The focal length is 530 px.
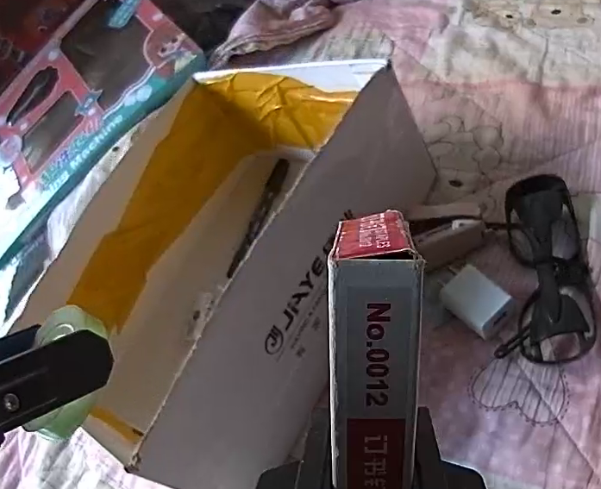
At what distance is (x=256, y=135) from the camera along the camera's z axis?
52.7 cm

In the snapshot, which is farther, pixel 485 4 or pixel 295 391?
pixel 485 4

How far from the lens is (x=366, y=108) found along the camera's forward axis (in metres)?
0.34

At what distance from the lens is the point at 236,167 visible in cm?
55.7

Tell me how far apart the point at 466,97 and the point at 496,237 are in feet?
0.58

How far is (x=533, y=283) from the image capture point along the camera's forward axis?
0.33m

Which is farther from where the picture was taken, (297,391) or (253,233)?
(253,233)

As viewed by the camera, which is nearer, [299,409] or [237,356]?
[237,356]

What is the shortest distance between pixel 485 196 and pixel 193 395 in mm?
263

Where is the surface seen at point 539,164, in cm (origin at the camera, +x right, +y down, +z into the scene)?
(18.7, -6.6, 38.8)

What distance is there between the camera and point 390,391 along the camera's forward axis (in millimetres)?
84

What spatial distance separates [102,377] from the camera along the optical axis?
0.509 ft

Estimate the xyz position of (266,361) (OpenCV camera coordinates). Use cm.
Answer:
(-2.1, 6.9, 30.9)

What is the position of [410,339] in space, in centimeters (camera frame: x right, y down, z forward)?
(1.7, 1.5, 8.1)

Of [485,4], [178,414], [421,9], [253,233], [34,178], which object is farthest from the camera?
[34,178]

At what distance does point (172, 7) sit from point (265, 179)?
1.504 feet

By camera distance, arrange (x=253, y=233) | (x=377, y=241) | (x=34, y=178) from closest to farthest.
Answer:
(x=377, y=241), (x=253, y=233), (x=34, y=178)

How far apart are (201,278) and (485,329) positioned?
0.28 metres

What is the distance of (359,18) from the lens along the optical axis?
2.180ft

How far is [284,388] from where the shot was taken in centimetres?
32.6

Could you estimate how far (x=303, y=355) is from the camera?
33.5 centimetres

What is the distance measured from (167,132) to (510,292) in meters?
0.34

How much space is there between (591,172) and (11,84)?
0.86 m
